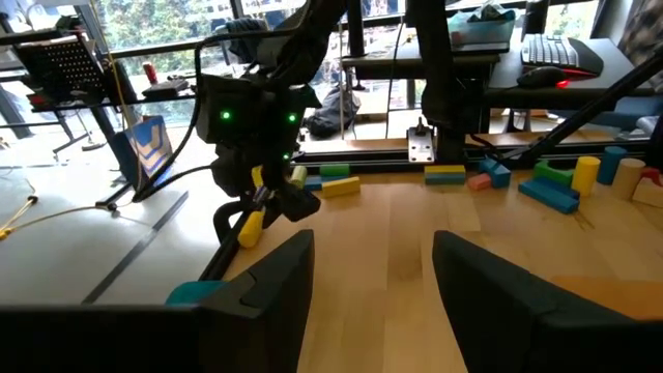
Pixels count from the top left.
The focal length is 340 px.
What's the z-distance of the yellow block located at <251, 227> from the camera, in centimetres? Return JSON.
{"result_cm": 54.8}
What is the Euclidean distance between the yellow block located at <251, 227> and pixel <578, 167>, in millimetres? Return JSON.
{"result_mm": 549}
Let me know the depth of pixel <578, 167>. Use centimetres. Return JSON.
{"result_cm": 55.0}
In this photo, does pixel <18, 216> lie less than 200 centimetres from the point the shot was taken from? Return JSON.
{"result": false}
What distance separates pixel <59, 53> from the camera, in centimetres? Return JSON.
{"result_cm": 190.5}
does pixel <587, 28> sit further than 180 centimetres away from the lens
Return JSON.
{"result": true}
